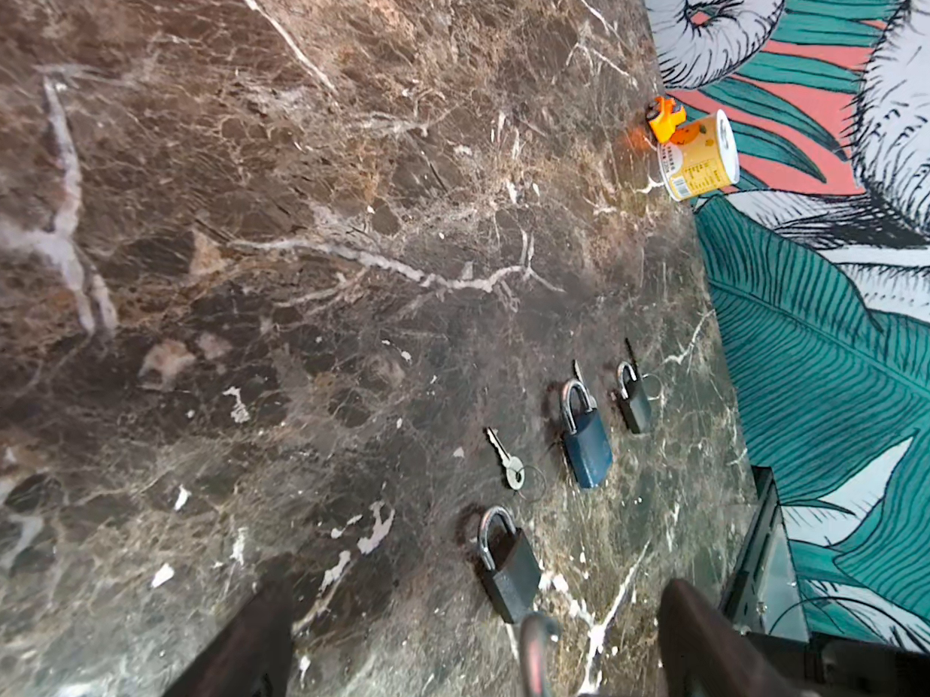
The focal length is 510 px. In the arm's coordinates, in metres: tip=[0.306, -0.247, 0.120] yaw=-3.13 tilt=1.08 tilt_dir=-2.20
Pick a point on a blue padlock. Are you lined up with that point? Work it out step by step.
Blue padlock: pixel (583, 438)
Going straight down, the gripper lands at: (215, 564)
Error right in the picture ≈ 0.213 m
Error up in the picture ≈ 0.050 m
Picture right, in the arm's axes = (cos(yaw), sin(yaw)) = (cos(-3.13), sin(-3.13)) = (-1.000, -0.012)
Picture up, in the arm's axes = (-sin(yaw), cos(yaw)) = (0.012, -1.000)
Move = error right × picture right + error up × picture up = 0.213 × (-1.000, -0.012) + 0.050 × (0.012, -1.000) = (-0.212, -0.053) m
Target = tip + move = (0.306, -0.247) + (-0.212, -0.053) = (0.094, -0.300) m
Length of the move = √((-0.212)² + (-0.053)²) = 0.219 m
Lined up (within 0.02 m)? 0.219 ≥ 0.02, so no
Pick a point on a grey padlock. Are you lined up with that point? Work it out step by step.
Grey padlock: pixel (512, 573)
Going straight down, the gripper lands at: (215, 564)
Error right in the picture ≈ 0.140 m
Error up in the picture ≈ -0.016 m
Picture right, in the arm's axes = (cos(yaw), sin(yaw)) = (cos(-3.13), sin(-3.13)) = (-1.000, -0.012)
Picture up, in the arm's axes = (-sin(yaw), cos(yaw)) = (0.012, -1.000)
Move = error right × picture right + error up × picture up = 0.140 × (-1.000, -0.012) + (-0.016) × (0.012, -1.000) = (-0.140, 0.014) m
Target = tip + move = (0.306, -0.247) + (-0.140, 0.014) = (0.166, -0.233) m
Length of the move = √((-0.140)² + 0.014²) = 0.141 m
Lined up (within 0.02 m)? 0.141 ≥ 0.02, so no
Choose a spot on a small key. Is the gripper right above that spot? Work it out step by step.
Small key: pixel (512, 463)
Going straight down, the gripper lands at: (215, 564)
Error right in the picture ≈ 0.154 m
Error up in the picture ≈ 0.034 m
Picture right, in the arm's axes = (cos(yaw), sin(yaw)) = (cos(-3.13), sin(-3.13)) = (-1.000, -0.012)
Picture up, in the arm's axes = (-sin(yaw), cos(yaw)) = (0.012, -1.000)
Move = error right × picture right + error up × picture up = 0.154 × (-1.000, -0.012) + 0.034 × (0.012, -1.000) = (-0.154, -0.036) m
Target = tip + move = (0.306, -0.247) + (-0.154, -0.036) = (0.152, -0.283) m
Length of the move = √((-0.154)² + (-0.036)²) = 0.158 m
Lined up (within 0.02 m)? 0.158 ≥ 0.02, so no
